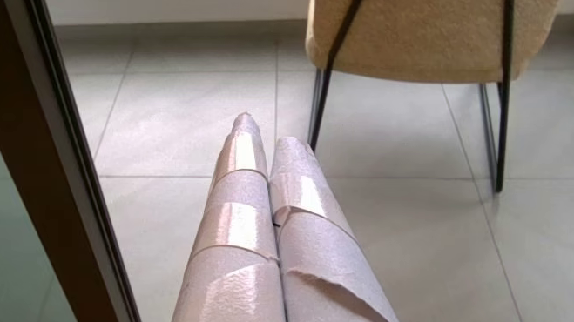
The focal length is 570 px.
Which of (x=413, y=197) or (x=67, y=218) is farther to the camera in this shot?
(x=413, y=197)

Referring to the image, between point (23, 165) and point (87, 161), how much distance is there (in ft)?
0.31

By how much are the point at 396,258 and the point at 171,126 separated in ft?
2.88

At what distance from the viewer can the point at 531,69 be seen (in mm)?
2213

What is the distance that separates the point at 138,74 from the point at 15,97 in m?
1.53

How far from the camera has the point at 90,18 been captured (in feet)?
7.52

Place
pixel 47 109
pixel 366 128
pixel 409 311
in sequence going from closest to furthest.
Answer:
1. pixel 47 109
2. pixel 409 311
3. pixel 366 128

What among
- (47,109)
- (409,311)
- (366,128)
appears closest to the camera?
(47,109)

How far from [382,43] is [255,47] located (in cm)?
91.0

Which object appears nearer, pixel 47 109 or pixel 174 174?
pixel 47 109

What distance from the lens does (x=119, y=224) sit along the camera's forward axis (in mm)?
1598

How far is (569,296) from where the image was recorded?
1.47 metres

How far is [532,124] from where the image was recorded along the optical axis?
1977 millimetres

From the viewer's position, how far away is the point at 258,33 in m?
2.36

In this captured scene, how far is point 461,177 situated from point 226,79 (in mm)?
895

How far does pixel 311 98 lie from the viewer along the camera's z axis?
6.741 ft

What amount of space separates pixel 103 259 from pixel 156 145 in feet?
3.23

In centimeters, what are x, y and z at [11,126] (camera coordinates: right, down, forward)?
(-35.0, -4.4, 69.2)

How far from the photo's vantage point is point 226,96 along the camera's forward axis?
2058 mm

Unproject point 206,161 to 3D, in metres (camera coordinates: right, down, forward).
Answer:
(-0.256, 0.005, 1.781)

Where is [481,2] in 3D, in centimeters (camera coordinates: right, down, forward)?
(42.4, -34.8, 135.0)

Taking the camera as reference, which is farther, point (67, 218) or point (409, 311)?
point (409, 311)

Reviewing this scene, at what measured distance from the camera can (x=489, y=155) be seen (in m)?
1.85
